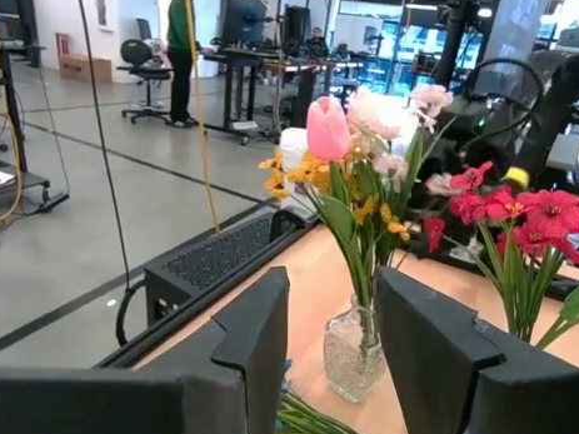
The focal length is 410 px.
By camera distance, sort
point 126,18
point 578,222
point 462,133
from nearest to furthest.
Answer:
1. point 578,222
2. point 462,133
3. point 126,18

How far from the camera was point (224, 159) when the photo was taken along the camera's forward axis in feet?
13.977

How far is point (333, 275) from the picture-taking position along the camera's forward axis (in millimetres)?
725

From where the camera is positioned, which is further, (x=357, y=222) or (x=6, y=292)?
(x=6, y=292)

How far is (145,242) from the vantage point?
2.562 metres

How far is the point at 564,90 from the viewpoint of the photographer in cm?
59.4

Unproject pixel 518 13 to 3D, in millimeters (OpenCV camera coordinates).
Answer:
(686, -611, 1201)

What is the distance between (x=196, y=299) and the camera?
591 mm

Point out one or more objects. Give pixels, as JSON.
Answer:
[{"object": "clear vase", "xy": [353, 353]}]

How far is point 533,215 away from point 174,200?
307.6cm

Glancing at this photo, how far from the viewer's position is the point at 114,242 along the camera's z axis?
2.511m

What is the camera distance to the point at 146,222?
2.799 m

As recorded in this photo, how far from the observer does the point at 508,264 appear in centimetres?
35.1

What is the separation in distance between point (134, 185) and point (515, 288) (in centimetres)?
335.5

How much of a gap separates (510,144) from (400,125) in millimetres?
277

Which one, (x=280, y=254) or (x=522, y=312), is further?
(x=280, y=254)

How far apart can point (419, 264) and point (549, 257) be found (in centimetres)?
46.0

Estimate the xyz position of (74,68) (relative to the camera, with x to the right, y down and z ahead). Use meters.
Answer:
(-3.083, -2.132, 5.832)
